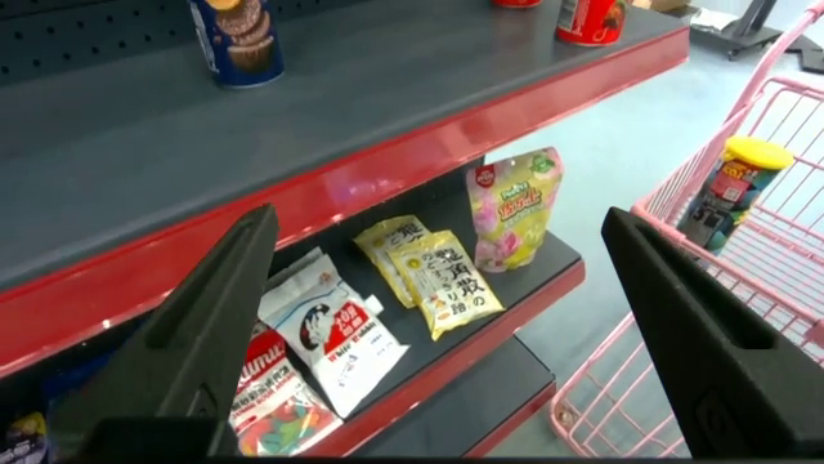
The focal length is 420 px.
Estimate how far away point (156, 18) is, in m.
0.432
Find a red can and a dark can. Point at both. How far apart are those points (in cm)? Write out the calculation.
Red can: at (590, 18), depth ~ 41.3 cm
Dark can: at (233, 21), depth ~ 33.8 cm
Difference across the image ~ 32.7 cm
Depth difference = 41.3 - 33.8 = 7.5 cm
Total distance = sqrt(difference across the image**2 + depth difference**2) = sqrt(32.7**2 + 7.5**2) = 33.5 cm
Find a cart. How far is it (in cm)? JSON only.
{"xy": [610, 413], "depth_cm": 99.6}
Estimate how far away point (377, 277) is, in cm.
73.7
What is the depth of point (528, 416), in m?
0.985
